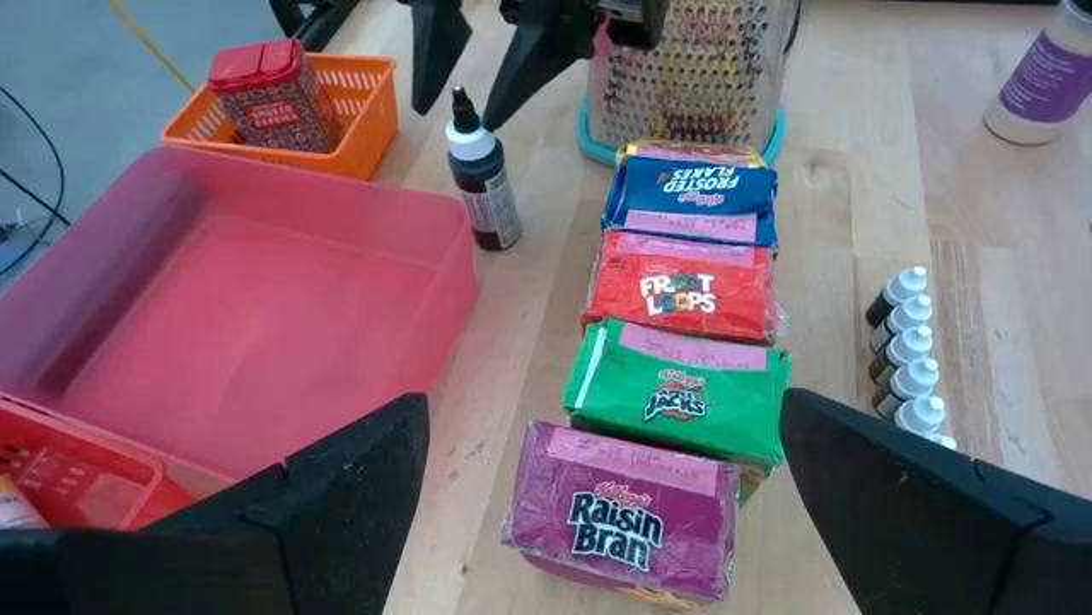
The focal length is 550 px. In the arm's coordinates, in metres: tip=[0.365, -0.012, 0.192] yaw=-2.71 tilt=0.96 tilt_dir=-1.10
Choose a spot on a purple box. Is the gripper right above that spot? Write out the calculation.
Purple box: at (620, 521)
Where the gripper would land: (599, 512)
Error right in the picture ~ 0.006 m
Error up in the picture ~ -0.003 m
Picture right, in the arm's axes = (cos(yaw), sin(yaw)) = (cos(-2.71), sin(-2.71)) = (-0.908, -0.418)
Picture up, in the arm's axes = (-sin(yaw), cos(yaw)) = (0.418, -0.908)
Move = error right * picture right + error up * picture up = 0.006 * (-0.908, -0.418) + (-0.003) * (0.418, -0.908) = (-0.007, 0.000) m
Target = tip + move = (0.365, -0.012) + (-0.007, 0.000) = (0.358, -0.012) m
Length of the move = sqrt((-0.007)**2 + 0.000**2) = 0.007 m
Lined up (within 0.02 m)? 0.007 < 0.02, so yes
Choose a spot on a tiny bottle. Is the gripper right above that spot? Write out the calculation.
Tiny bottle: at (908, 282)
Where the gripper would land: (599, 512)
Error right in the picture ~ 0.174 m
Error up in the picture ~ 0.134 m
Picture right, in the arm's axes = (cos(yaw), sin(yaw)) = (cos(-2.71), sin(-2.71)) = (-0.908, -0.418)
Picture up, in the arm's axes = (-sin(yaw), cos(yaw)) = (0.418, -0.908)
Move = error right * picture right + error up * picture up = 0.174 * (-0.908, -0.418) + 0.134 * (0.418, -0.908) = (-0.102, -0.194) m
Target = tip + move = (0.365, -0.012) + (-0.102, -0.194) = (0.263, -0.206) m
Length of the move = sqrt((-0.102)**2 + (-0.194)**2) = 0.219 m
Lined up (within 0.02 m)? 0.219 >= 0.02, so no
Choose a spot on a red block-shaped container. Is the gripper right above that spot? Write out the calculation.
Red block-shaped container: at (244, 304)
Where the gripper would land: (599, 512)
Error right in the picture ~ -0.237 m
Error up in the picture ~ 0.176 m
Picture right, in the arm's axes = (cos(yaw), sin(yaw)) = (cos(-2.71), sin(-2.71)) = (-0.908, -0.418)
Picture up, in the arm's axes = (-sin(yaw), cos(yaw)) = (0.418, -0.908)
Move = error right * picture right + error up * picture up = -0.237 * (-0.908, -0.418) + 0.176 * (0.418, -0.908) = (0.289, -0.061) m
Target = tip + move = (0.365, -0.012) + (0.289, -0.061) = (0.654, -0.073) m
Length of the move = sqrt(0.289**2 + (-0.061)**2) = 0.295 m
Lined up (within 0.02 m)? 0.295 >= 0.02, so no
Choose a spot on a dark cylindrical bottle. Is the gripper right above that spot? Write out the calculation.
Dark cylindrical bottle: at (475, 151)
Where the gripper would land: (599, 512)
Error right in the picture ~ -0.060 m
Error up in the picture ~ 0.209 m
Picture right, in the arm's axes = (cos(yaw), sin(yaw)) = (cos(-2.71), sin(-2.71)) = (-0.908, -0.418)
Picture up, in the arm's axes = (-sin(yaw), cos(yaw)) = (0.418, -0.908)
Move = error right * picture right + error up * picture up = -0.060 * (-0.908, -0.418) + 0.209 * (0.418, -0.908) = (0.142, -0.165) m
Target = tip + move = (0.365, -0.012) + (0.142, -0.165) = (0.507, -0.177) m
Length of the move = sqrt(0.142**2 + (-0.165)**2) = 0.218 m
Lined up (within 0.02 m)? 0.218 >= 0.02, so no
